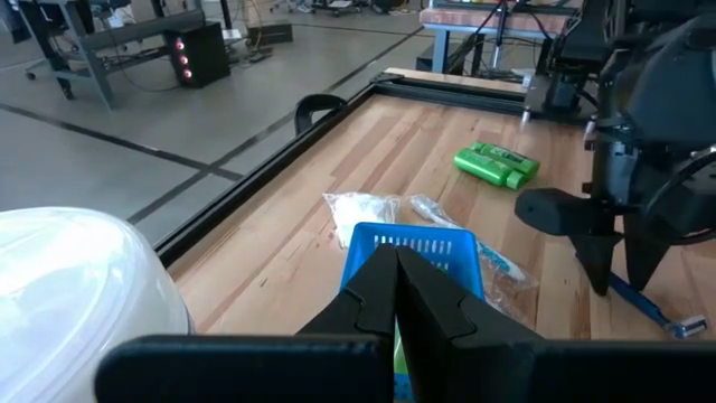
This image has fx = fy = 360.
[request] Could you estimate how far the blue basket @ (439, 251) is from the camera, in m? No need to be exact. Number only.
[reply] 0.4
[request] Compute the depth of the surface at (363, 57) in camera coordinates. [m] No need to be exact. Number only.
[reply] 4.3
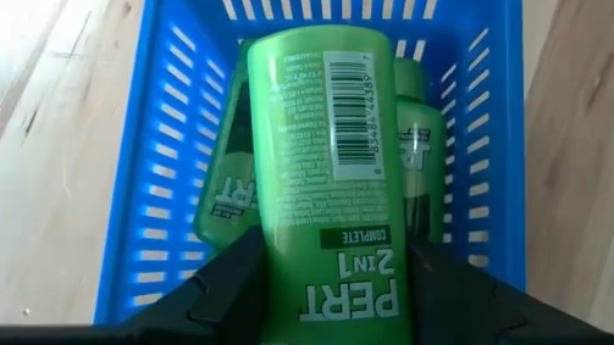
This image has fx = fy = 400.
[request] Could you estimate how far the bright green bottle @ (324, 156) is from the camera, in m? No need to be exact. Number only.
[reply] 0.1
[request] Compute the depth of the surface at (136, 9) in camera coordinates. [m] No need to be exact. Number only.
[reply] 0.2
